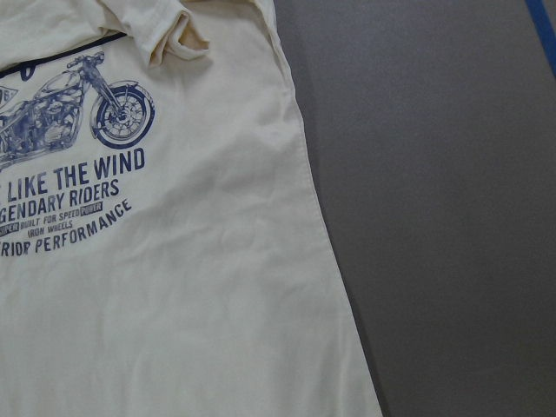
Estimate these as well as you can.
Q1. Estimate depth: the spot at (129, 95).
A1. 12.1 in.

Q2. How far does the spot at (178, 297) lie from the point of view of this shot?
A2. 10.5 in.

Q3. From this vantage point, how far off is the spot at (253, 211)?
A3. 10.7 in.

Q4. Does the spot at (457, 47) or the spot at (503, 366) sit farther from the camera?
A4. The spot at (457, 47).

Q5. For this image, determine the depth of the spot at (487, 273).
A5. 9.3 in.

Q6. camera to the spot at (439, 382) distance pls
A6. 9.0 in.

Q7. Between the spot at (253, 211) and the spot at (129, 95), what's the distance?
A7. 5.4 in.

